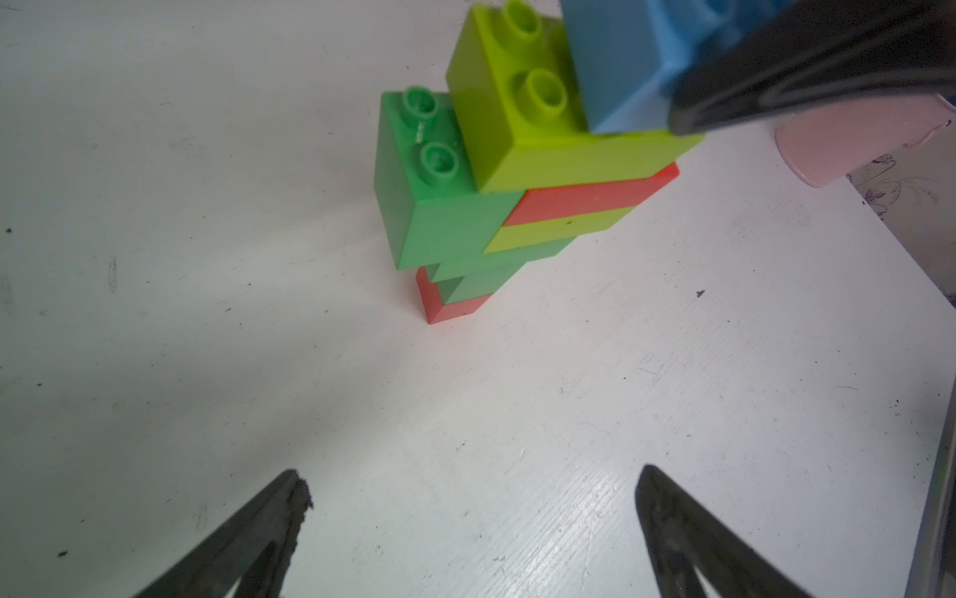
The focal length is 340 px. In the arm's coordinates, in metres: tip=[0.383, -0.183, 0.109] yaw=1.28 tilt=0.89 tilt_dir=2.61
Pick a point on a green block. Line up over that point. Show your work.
Green block: at (465, 217)
Where the gripper would land: (422, 462)
Gap right in the picture ≈ -0.011 m (measured parallel to the ground, though from here the point appears right of the landing spot)
Gap up in the picture ≈ 0.064 m
Picture right, in the arm's axes = (cos(yaw), sin(yaw)) = (cos(1.28), sin(1.28)) = (0.287, 0.958)
Picture up, in the arm's axes = (-sin(yaw), cos(yaw)) = (-0.958, 0.287)
Move = gap right × picture right + gap up × picture up = -0.011 × (0.287, 0.958) + 0.064 × (-0.958, 0.287) = (-0.064, 0.008) m
Target = tip + move = (0.383, -0.183) + (-0.064, 0.008) = (0.319, -0.175) m
Length of the move = √((-0.064)² + 0.008²) = 0.064 m
Lined up to begin with (within 0.02 m)? 0.064 ≥ 0.02, so no
